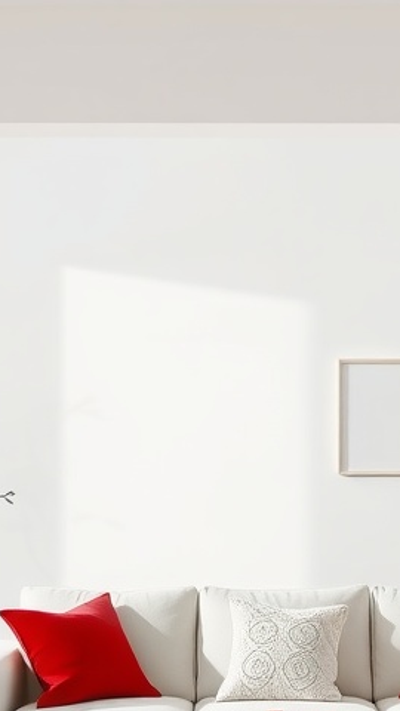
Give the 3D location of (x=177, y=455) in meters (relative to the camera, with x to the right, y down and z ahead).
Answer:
(-0.10, 0.44, 6.33)

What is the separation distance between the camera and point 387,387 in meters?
6.28

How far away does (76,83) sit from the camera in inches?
193

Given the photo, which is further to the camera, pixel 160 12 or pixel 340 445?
pixel 340 445

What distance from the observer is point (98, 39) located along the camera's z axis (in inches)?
193

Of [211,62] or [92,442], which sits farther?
[92,442]

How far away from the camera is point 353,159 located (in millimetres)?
6323

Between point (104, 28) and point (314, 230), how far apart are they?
1.73 m

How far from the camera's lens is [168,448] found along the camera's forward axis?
6335 millimetres

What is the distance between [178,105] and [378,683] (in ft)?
7.79

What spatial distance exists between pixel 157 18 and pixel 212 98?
1.10 feet

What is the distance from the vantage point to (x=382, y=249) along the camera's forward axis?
6297 millimetres

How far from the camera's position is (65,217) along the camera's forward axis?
6.39 meters

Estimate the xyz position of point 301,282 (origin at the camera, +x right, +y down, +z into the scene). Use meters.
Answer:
(0.45, -0.33, 6.31)

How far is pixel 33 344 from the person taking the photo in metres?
6.38

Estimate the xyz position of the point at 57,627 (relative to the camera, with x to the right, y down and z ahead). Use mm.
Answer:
(-531, 1013, 5335)

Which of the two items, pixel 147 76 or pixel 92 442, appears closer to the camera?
pixel 147 76

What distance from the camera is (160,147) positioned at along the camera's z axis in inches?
251

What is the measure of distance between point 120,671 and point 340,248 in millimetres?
2129

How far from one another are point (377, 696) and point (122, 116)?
2455 mm

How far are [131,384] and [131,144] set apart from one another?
107cm
